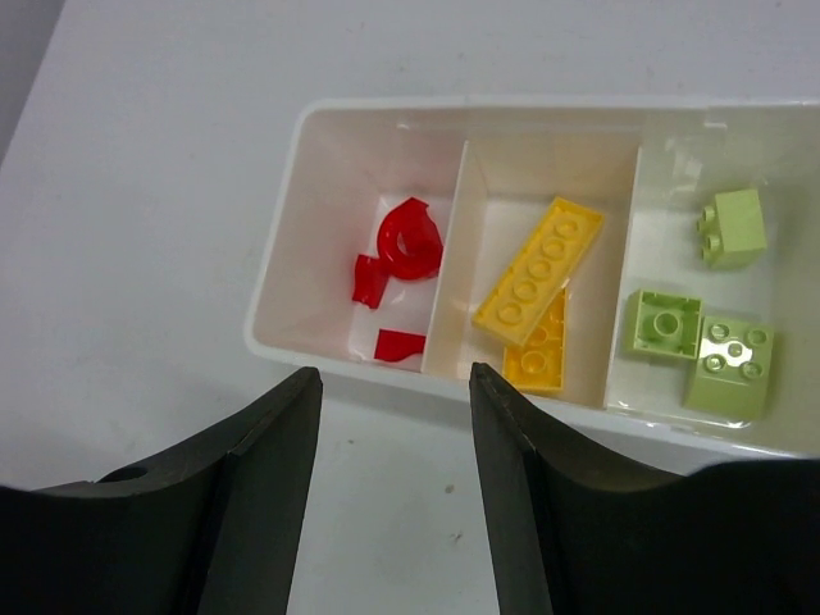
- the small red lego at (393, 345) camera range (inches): 13
